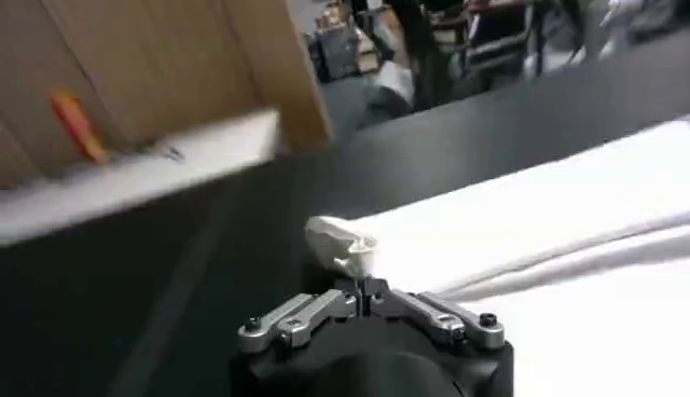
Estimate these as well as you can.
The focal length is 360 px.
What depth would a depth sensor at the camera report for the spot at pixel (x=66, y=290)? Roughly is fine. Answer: 404 mm.
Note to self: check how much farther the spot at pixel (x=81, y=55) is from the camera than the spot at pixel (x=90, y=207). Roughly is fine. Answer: 409 mm.
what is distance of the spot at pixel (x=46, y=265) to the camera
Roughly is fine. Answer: 478 mm.
